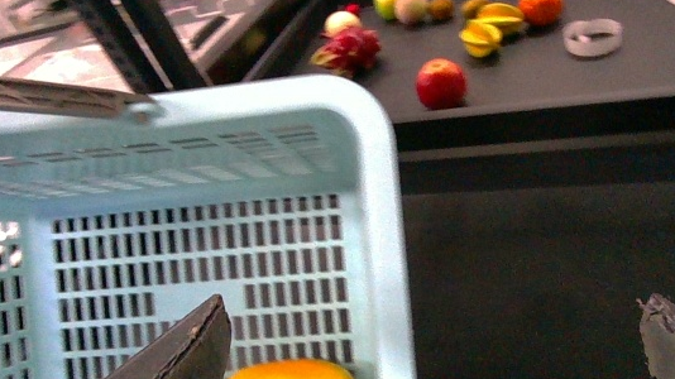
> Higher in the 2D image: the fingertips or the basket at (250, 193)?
In the 2D image, the basket at (250, 193) appears higher than the fingertips.
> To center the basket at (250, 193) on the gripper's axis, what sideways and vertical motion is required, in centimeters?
Shift 12.3 cm left and 15.0 cm down.
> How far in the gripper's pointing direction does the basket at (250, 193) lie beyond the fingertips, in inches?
Still 12.0 in.
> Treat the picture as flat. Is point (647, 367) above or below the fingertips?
Point (647, 367) appears below the fingertips in the picture.
